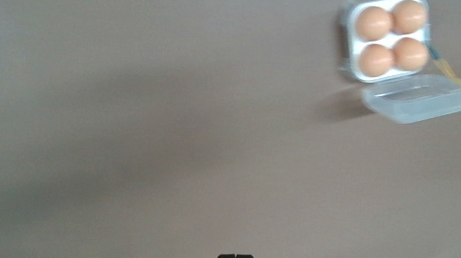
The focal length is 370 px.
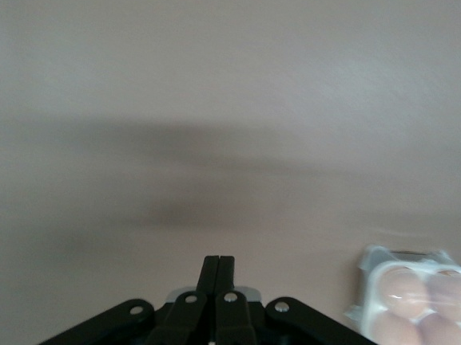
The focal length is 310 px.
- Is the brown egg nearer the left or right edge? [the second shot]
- right
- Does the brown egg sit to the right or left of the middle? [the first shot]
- right
